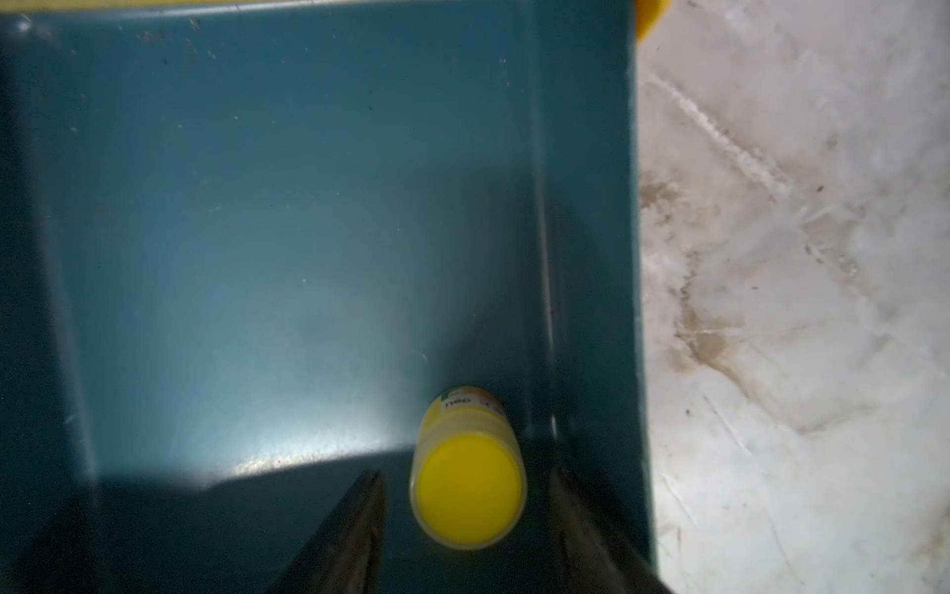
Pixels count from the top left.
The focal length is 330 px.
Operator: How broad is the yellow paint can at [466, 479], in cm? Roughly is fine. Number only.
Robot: 3
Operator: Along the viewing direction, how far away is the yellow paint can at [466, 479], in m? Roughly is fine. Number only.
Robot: 0.09
